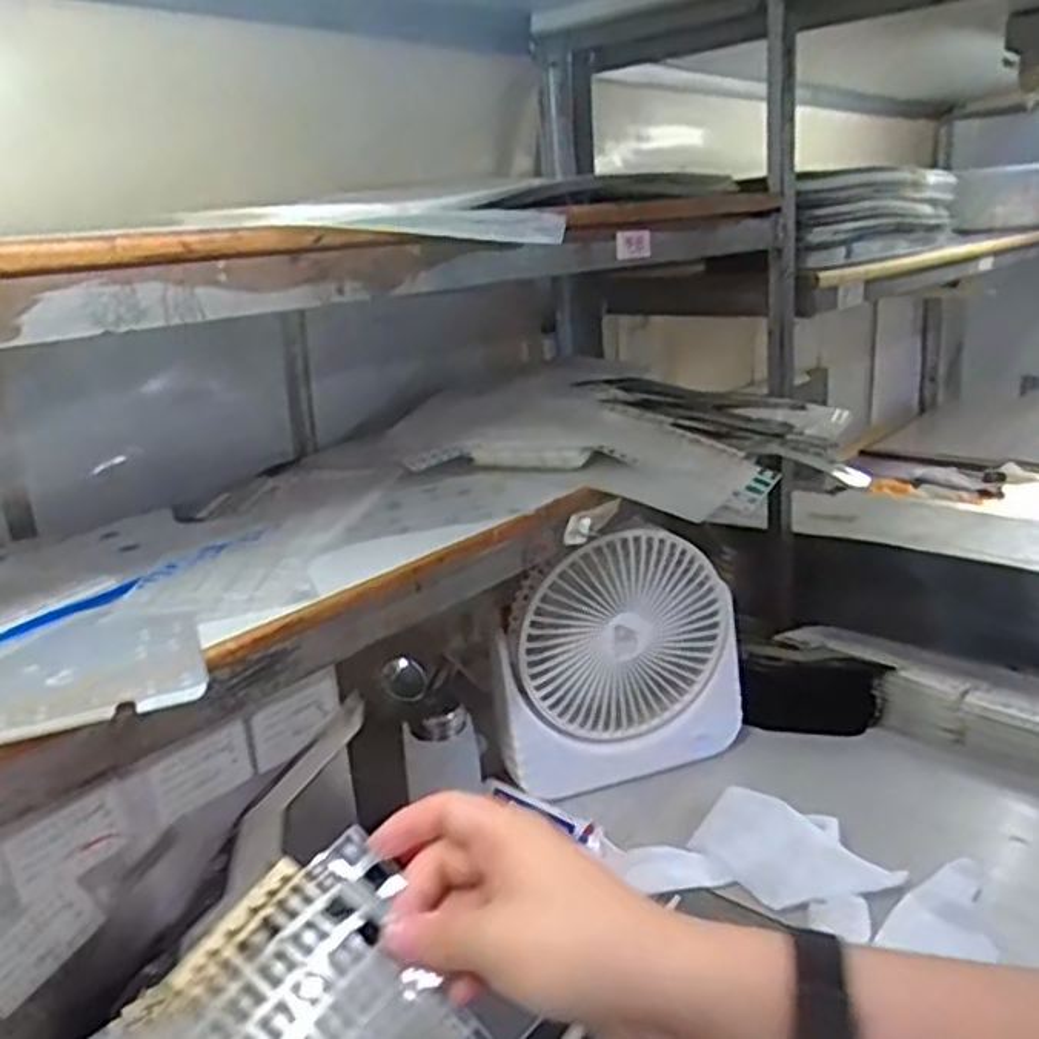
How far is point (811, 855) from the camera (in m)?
0.568
